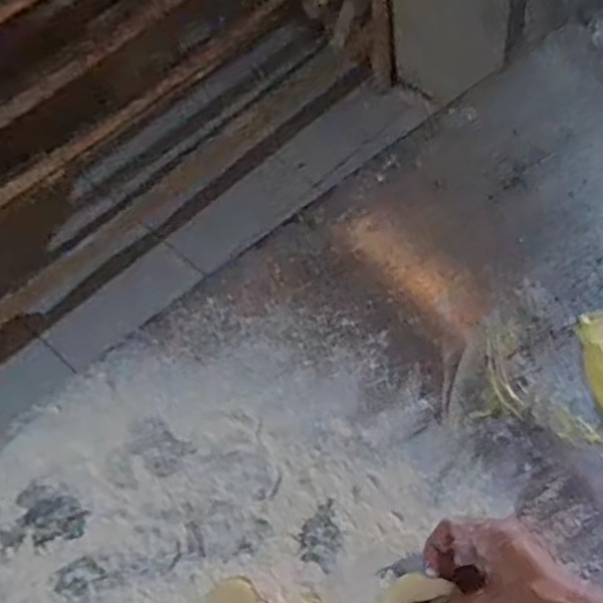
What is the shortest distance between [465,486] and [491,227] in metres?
0.298

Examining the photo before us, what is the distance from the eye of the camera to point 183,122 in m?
2.143

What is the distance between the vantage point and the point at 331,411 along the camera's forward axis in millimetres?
665

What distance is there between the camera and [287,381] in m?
0.692

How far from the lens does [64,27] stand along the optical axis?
1.913 metres

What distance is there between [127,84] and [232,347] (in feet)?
4.827

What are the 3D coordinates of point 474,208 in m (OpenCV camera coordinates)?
(0.191, -0.098, 0.773)

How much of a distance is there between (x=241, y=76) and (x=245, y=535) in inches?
69.81

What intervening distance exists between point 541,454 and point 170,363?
36.8 centimetres

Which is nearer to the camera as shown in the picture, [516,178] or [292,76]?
[516,178]

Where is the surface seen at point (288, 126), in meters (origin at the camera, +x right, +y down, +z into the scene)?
(-0.012, -0.481, 2.232)

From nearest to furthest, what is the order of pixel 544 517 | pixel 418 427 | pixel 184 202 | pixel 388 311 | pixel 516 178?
pixel 544 517
pixel 418 427
pixel 388 311
pixel 516 178
pixel 184 202

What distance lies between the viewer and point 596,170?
0.783m

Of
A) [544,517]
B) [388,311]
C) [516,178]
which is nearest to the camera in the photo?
[544,517]

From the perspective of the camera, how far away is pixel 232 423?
667 millimetres

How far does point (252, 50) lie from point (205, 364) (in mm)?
1650

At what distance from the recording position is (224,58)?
2164 millimetres

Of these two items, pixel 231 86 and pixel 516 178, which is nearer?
pixel 516 178

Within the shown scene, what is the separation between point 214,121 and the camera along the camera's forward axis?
218.5cm

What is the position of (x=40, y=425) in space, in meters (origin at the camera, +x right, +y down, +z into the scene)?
(-0.236, 0.122, 0.699)

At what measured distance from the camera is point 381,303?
718 millimetres

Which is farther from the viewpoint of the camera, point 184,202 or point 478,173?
point 184,202

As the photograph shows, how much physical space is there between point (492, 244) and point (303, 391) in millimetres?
259
